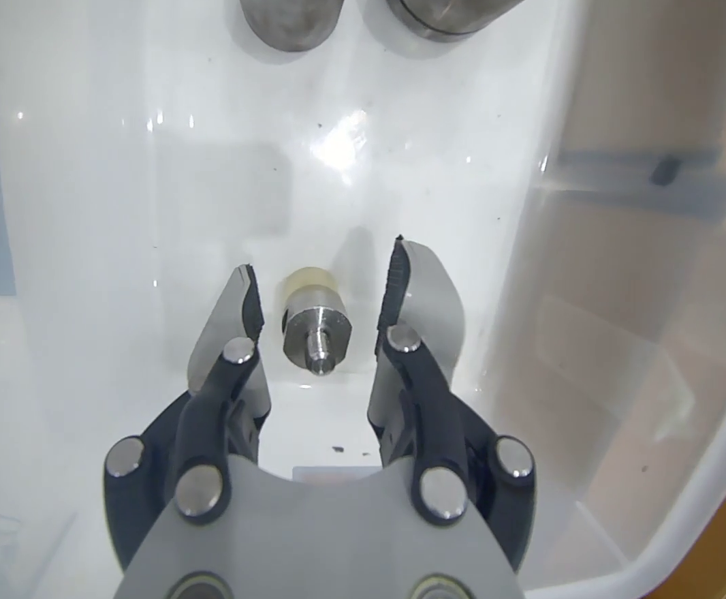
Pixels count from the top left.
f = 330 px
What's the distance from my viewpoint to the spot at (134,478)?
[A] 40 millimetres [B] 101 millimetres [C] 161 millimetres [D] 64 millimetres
D
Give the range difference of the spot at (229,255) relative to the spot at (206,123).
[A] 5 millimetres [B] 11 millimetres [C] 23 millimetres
C
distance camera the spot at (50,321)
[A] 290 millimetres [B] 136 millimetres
B
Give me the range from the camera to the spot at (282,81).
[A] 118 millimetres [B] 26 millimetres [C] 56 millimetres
A
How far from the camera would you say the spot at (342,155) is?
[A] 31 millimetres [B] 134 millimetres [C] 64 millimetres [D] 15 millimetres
B
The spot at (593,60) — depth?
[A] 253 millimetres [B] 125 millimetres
B
